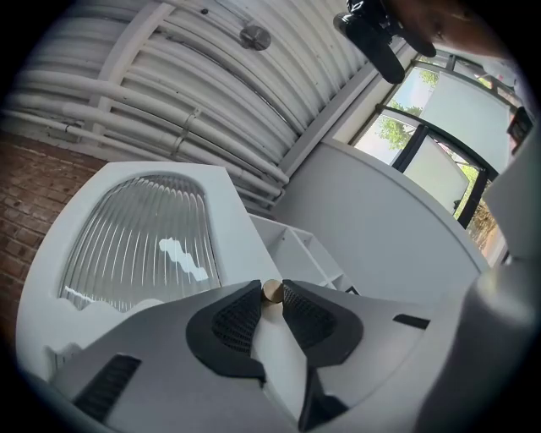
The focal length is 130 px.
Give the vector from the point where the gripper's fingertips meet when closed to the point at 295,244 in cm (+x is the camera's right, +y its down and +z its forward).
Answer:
(11.0, 7.6, 47.4)

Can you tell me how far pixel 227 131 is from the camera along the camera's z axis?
41.25 inches

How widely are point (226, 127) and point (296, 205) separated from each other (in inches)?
41.30

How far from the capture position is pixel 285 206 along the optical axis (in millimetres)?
1444

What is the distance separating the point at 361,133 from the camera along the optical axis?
50.13 inches

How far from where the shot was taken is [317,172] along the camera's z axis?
1.26 meters

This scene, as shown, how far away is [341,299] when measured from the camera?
2.52 inches

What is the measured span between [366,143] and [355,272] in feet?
4.95

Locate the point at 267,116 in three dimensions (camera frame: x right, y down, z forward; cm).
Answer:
(-2.8, -102.4, 109.7)

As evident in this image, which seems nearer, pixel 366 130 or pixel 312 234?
pixel 312 234

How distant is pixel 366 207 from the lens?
2.926ft

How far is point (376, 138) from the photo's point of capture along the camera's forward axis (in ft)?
3.79

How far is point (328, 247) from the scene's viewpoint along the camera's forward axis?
1.03 metres

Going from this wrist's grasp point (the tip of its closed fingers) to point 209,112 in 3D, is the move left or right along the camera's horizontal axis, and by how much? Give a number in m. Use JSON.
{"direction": "left", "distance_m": 0.528}

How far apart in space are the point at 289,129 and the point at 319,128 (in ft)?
1.14

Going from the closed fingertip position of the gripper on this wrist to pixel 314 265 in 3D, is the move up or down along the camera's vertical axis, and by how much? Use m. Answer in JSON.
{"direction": "down", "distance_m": 0.148}

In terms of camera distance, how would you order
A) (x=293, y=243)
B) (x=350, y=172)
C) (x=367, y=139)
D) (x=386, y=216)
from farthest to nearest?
(x=367, y=139) > (x=350, y=172) > (x=386, y=216) > (x=293, y=243)

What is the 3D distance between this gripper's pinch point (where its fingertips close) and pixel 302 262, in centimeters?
47.5

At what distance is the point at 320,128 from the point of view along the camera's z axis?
47.72 inches

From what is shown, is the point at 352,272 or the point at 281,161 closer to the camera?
the point at 352,272

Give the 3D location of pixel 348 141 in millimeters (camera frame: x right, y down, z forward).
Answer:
(1000, -967, 1343)

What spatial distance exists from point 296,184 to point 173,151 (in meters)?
1.19

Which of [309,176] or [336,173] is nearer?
[336,173]

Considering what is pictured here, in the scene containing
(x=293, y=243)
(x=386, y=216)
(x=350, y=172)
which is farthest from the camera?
(x=350, y=172)

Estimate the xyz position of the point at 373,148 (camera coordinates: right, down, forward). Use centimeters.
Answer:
(123.4, -82.8, 117.9)

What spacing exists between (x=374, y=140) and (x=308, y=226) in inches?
54.24

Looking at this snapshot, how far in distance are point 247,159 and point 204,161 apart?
1.035ft
